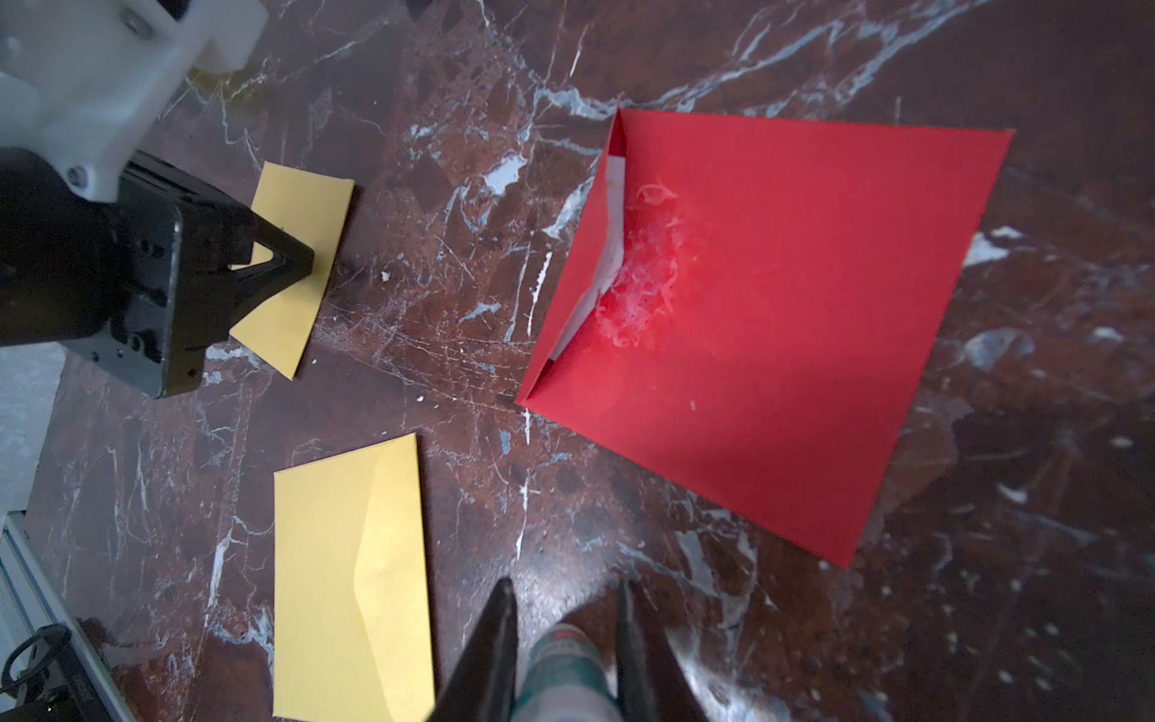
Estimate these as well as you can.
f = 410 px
Operator: Set the gripper width for the red envelope: how wide is it? (in centimetres) Write numbers in words.
Robot: eleven centimetres
Operator: which one closer to camera, the desk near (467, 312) or the red envelope?
Robot: the red envelope
